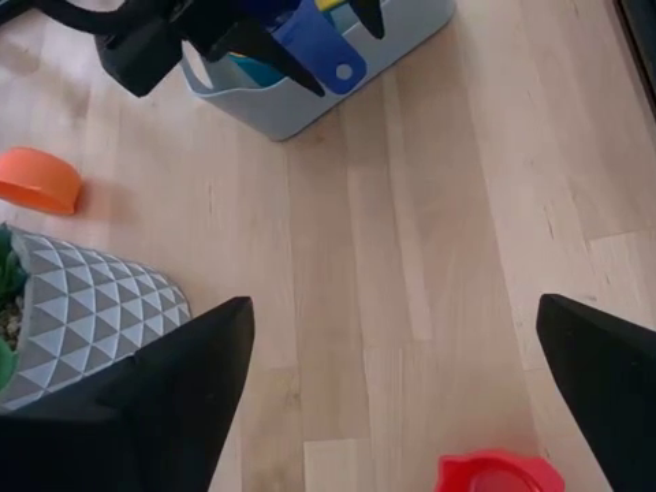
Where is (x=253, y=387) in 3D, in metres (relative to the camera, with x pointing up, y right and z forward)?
(-0.098, -0.051, 0.311)

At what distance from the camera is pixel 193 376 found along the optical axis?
0.250ft

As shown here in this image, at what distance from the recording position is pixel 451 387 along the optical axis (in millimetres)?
254

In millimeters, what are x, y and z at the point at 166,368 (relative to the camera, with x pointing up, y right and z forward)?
(-19, -25, 70)

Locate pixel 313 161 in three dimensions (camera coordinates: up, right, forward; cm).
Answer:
(6.4, -1.0, 33.8)

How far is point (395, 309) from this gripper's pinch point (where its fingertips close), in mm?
175

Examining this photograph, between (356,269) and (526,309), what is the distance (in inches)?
4.35

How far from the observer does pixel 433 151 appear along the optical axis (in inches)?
11.70

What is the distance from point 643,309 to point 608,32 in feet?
0.571

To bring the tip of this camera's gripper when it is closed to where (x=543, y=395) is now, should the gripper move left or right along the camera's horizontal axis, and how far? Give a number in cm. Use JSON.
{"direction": "right", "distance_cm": 9.9}

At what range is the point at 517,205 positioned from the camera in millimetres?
263

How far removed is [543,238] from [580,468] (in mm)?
123

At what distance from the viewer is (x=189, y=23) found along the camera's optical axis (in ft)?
0.647

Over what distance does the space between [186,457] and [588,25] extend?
0.326 meters

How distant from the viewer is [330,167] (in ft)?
1.084

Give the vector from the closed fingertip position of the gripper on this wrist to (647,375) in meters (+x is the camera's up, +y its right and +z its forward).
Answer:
(-0.003, 0.035, -0.040)

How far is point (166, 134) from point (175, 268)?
0.133m

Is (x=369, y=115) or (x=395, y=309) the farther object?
(x=369, y=115)

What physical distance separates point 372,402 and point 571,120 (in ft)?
0.697

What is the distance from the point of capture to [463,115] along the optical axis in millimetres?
294

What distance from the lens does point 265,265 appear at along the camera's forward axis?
333mm

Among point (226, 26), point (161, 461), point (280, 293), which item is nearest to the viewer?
point (161, 461)

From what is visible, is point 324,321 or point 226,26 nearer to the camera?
point 226,26

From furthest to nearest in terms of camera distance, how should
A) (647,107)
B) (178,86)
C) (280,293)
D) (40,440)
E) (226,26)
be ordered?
(178,86), (280,293), (647,107), (226,26), (40,440)

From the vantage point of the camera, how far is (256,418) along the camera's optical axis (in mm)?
304

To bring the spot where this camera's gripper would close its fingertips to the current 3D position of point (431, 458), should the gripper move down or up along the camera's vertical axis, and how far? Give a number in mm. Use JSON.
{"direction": "down", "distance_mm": 103}

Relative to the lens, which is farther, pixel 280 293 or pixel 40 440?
pixel 280 293
